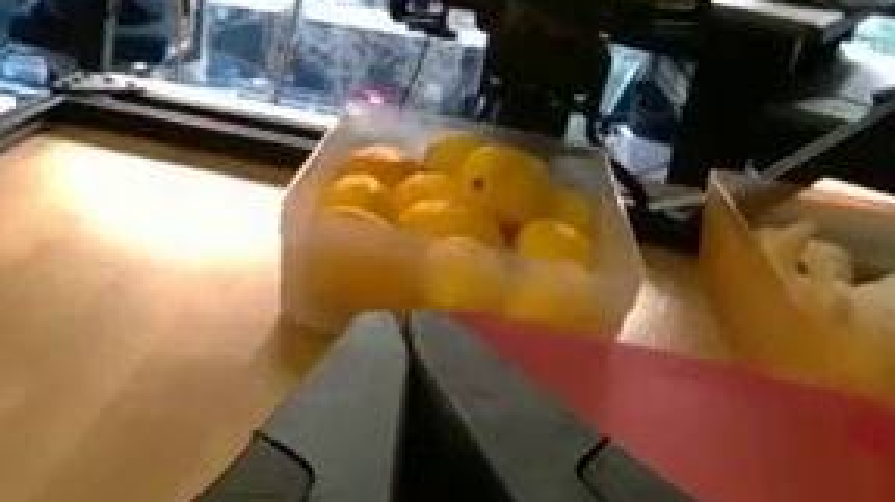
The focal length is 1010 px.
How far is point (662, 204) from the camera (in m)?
0.749
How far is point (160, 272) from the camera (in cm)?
57.4
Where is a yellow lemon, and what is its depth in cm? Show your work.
Pixel: (463, 266)
Opposite edges: (425, 274), (503, 274)
Size in the image = 503 - 425 = 78 px
Physical size ≈ 3.9 cm
Distance from the camera = focal length * physical size / size in the image = 1010 * 3.9 / 78 = 50.5 cm
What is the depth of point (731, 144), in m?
1.037
